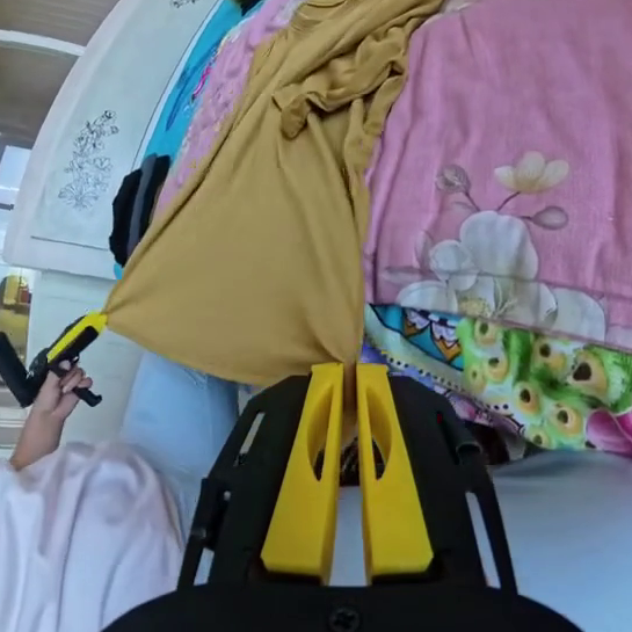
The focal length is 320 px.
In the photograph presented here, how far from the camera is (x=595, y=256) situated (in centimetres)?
15.0

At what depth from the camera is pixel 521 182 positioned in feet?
0.615

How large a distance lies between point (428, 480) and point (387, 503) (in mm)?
12

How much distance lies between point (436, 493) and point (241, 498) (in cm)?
4.5

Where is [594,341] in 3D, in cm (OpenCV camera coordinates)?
(16.9, 0.9, 15.4)

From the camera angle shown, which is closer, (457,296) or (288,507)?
(288,507)

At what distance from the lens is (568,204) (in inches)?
6.38

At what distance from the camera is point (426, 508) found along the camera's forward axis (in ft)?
0.199

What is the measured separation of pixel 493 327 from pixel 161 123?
1673 mm

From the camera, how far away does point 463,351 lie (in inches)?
9.10

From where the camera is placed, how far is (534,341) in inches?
7.42

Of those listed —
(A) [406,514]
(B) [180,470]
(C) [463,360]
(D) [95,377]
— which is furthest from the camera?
(D) [95,377]

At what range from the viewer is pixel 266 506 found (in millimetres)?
65

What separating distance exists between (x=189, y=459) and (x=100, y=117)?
1.602 m

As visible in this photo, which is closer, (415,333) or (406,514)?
(406,514)

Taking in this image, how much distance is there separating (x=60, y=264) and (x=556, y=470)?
1.727m

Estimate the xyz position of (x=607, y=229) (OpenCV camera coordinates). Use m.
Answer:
(0.170, -0.060, 0.144)

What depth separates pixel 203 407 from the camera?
20.89 inches

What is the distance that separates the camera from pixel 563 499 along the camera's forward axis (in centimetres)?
16.7

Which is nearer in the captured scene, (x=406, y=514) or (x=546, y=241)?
(x=406, y=514)

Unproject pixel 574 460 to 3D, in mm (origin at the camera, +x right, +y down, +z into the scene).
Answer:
(207, 109, 191)

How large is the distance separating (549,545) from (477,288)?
0.186m

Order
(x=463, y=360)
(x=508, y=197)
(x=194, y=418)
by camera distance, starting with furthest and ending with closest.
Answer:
(x=194, y=418), (x=463, y=360), (x=508, y=197)
